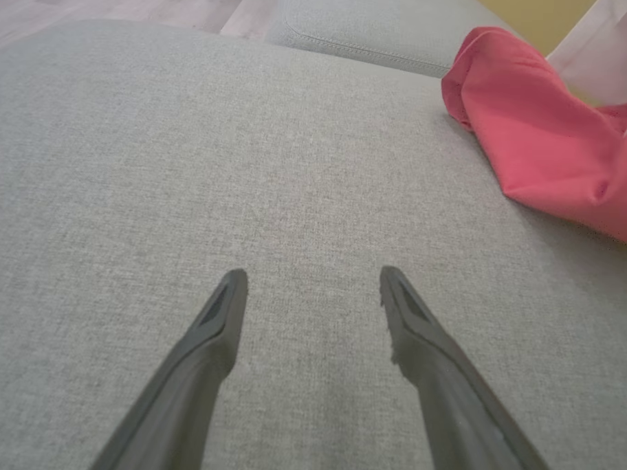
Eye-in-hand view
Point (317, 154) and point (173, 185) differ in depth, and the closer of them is point (173, 185).
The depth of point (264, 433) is 12 cm.
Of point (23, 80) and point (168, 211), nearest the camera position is point (168, 211).
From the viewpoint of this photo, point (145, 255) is 15 cm away.
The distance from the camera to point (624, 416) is 14 cm.
